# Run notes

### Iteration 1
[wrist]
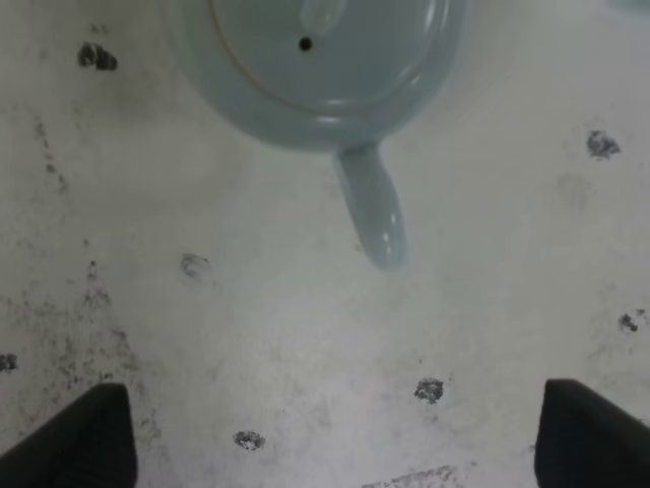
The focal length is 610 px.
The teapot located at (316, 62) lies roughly 0.068 m from the fingertips.

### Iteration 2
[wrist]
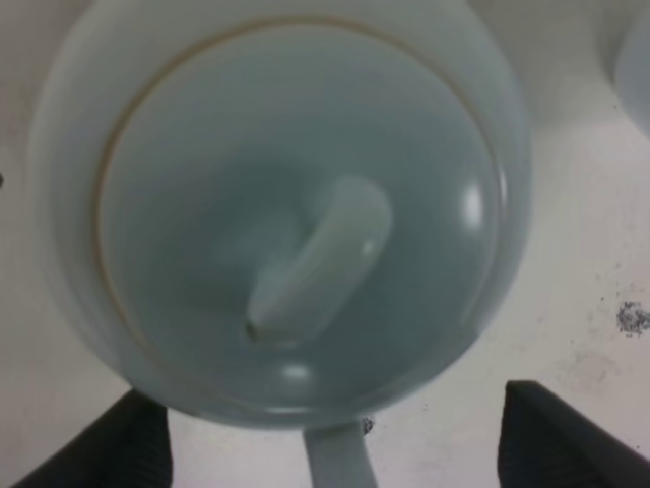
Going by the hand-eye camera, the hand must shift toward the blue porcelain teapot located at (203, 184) up.
